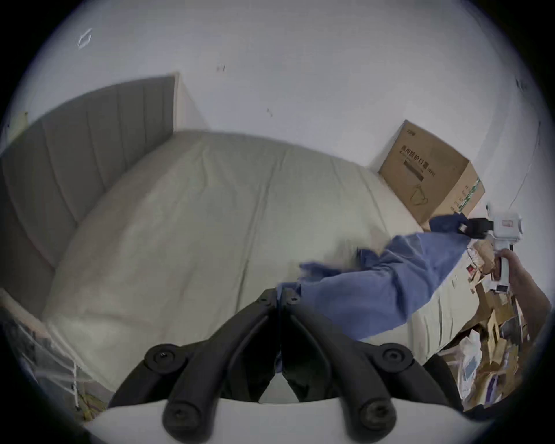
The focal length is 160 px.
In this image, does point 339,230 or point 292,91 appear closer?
point 339,230

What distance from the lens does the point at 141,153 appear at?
53.1cm

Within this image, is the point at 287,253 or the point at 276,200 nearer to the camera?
the point at 287,253

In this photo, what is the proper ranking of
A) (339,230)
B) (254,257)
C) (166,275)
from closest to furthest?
(166,275) → (254,257) → (339,230)

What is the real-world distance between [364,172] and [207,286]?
1.12m

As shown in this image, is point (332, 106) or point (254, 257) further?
point (332, 106)

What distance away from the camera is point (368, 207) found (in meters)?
0.65

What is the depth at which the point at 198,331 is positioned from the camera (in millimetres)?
223

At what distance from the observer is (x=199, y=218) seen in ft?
1.29

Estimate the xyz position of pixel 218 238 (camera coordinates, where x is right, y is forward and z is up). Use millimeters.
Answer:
(-139, 371, -36)

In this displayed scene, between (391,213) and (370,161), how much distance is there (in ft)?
1.94

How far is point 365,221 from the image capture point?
0.57 m

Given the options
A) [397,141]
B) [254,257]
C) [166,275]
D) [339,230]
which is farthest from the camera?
[397,141]

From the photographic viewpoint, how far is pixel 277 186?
57.5cm

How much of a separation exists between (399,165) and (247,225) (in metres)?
1.15

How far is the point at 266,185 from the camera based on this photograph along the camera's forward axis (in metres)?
0.56

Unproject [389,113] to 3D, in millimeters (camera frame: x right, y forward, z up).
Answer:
(770, 793, 751)

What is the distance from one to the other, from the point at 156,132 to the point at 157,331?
86.9 cm

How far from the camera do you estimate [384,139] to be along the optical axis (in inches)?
37.07

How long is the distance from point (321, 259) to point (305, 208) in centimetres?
18.9

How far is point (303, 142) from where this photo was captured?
0.98 m

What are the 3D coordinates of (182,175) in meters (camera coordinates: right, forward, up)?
(-0.334, 0.502, 0.165)

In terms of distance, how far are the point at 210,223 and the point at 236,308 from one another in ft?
0.72
